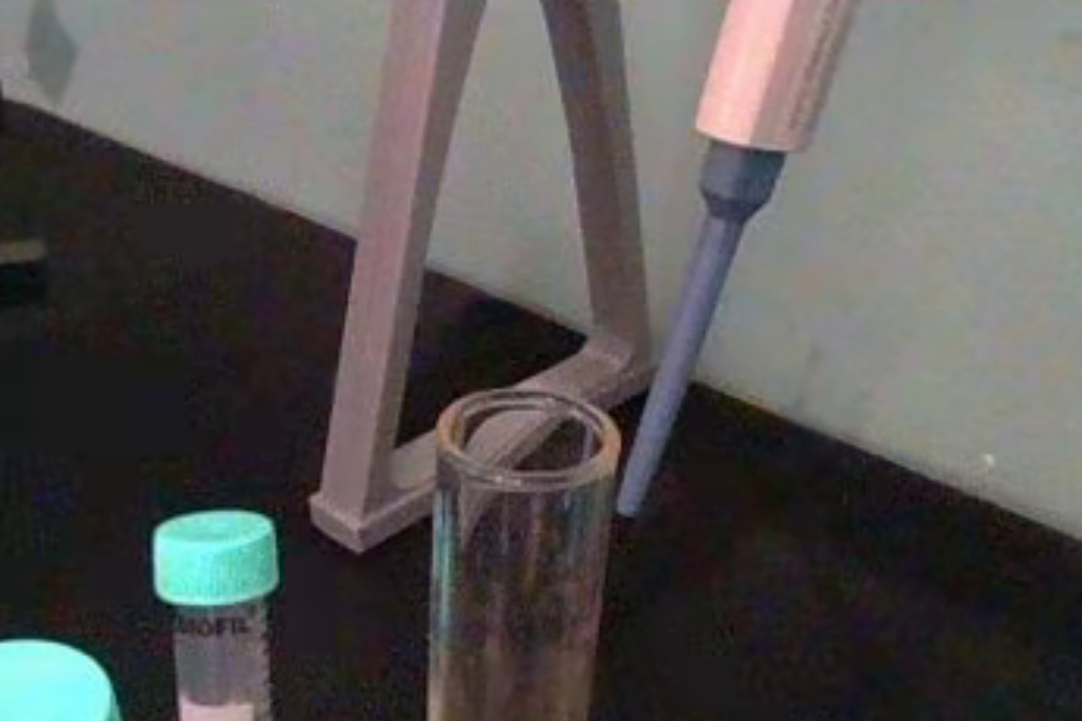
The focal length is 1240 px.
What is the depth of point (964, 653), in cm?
36.7
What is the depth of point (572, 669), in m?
0.124
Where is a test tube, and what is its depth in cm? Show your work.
Position in the image: (544, 600)
Edges: (429, 714), (586, 720)
Apparent size = √((586 − 429)² + (720 − 714)²) = 157 px
Real size ≈ 1.6 cm
Distance from the camera = focal length × real size ÷ apparent size = 1240 × 1.6 ÷ 157 = 12.6 cm
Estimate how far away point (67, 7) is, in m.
0.765
